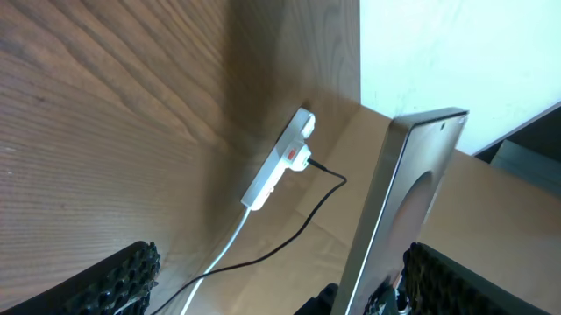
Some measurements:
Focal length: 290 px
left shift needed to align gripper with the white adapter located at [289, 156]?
No

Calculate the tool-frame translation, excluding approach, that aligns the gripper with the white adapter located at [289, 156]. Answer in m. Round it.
right by 0.01 and down by 0.14

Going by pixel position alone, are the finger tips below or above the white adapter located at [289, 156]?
Below

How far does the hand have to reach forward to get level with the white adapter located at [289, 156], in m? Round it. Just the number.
0.37

